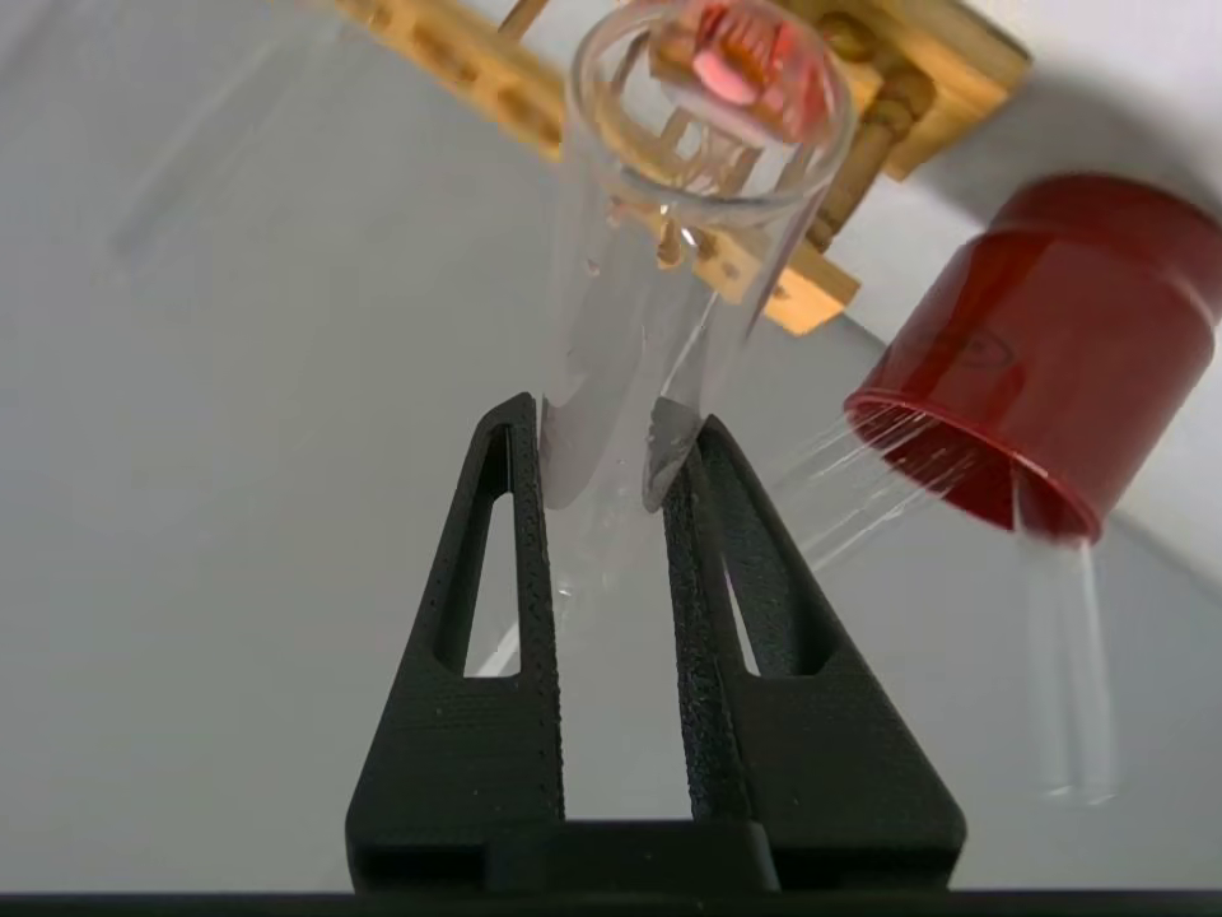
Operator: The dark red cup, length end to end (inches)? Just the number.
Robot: 4.5
